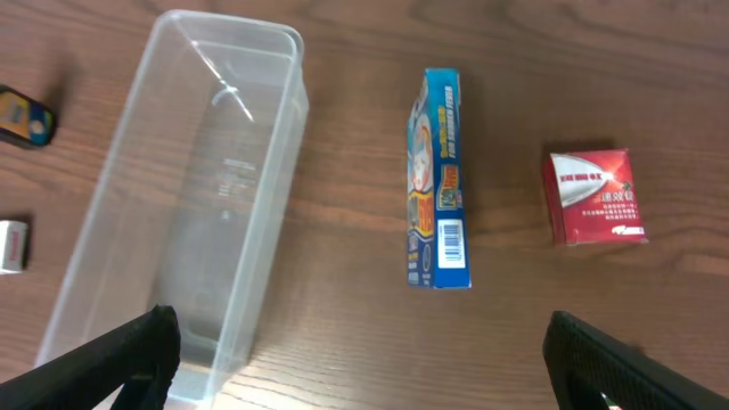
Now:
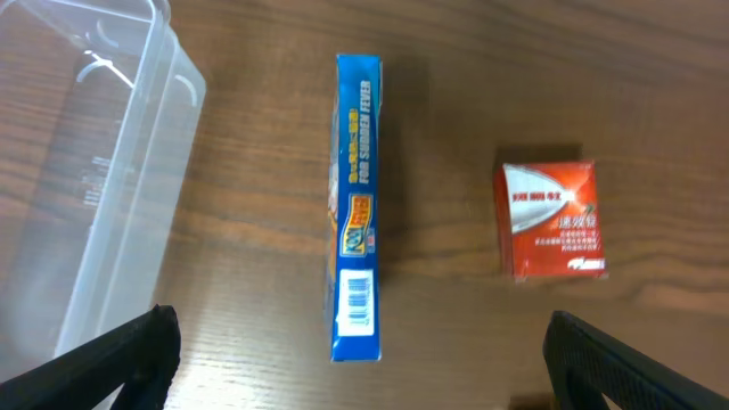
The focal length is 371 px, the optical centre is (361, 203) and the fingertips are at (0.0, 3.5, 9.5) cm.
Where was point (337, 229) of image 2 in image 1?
[432, 193]
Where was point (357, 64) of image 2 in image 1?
[441, 74]
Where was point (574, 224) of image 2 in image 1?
[615, 198]
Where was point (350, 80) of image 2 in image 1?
[436, 85]
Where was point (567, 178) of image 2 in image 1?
[606, 162]
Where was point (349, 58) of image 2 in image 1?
[434, 71]
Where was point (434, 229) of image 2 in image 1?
[495, 210]
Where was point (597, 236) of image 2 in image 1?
[635, 207]
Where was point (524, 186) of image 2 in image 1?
[569, 169]
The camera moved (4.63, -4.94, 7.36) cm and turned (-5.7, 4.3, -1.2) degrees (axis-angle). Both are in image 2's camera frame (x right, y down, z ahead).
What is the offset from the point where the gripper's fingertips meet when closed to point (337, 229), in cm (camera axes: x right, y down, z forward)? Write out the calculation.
Match in image 1: (432, 193)
Lens distortion: small
Corrected for the turn = (432, 193) rotated by (5.7, -4.3, 1.2) degrees = (404, 157)
Parallax in y = 157 - 229 = -72 px
Pixels from centre = 157 - 203 = -46 px
Depth = (focal length × move down - pixels from centre × move ahead) / parallax = (371 × (-4.94) - (-46) × 7.36) / (-72) = (-1832.74 - (-338.56)) / (-72) = -1494.18 / (-72) = 20.8 cm
Right of the camera = (x - centre x) × depth / focal length = (337 - 361) × 20.8 / 371 = -1.3 cm
Down from the camera = (y - centre y) × depth / focal length = (229 - 203) × 20.8 / 371 = 1.5 cm
From the fingertips = (right, down, depth) - fingertips = (-1.3, 1.5, 20.8) - (0.0, 3.5, 9.5) = (-1.3, -2.0, 11.3) cm
Between the fingers? no
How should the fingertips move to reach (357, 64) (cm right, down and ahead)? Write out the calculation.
Match in image 1: (441, 74)
Lens distortion: small
Corrected for the turn = (441, 74) rotated by (5.7, -4.3, 1.2) degrees = (418, 35)
Parallax in x = 418 - 357 = 61 px
Pixels from centre = 418 - 361 = 57 px
Depth = (focal length × move right - pixels from centre × move ahead) / parallax = (371 × 4.63 - 57 × 7.36) / 61 = (1717.73 - 419.52) / 61 = 1298.21 / 61 = 21.3 cm
Right of the camera = (x - centre x) × depth / focal length = (357 - 361) × 21.3 / 371 = -0.2 cm
Down from the camera = (y - centre y) × depth / focal length = (64 - 203) × 21.3 / 371 = -8.0 cm
From the fingertips = (right, down, depth) - fingertips = (-0.2, -8.0, 21.3) - (0.0, 3.5, 9.5) = (-0.2, -11.5, 11.8) cm
Between the fingers? no
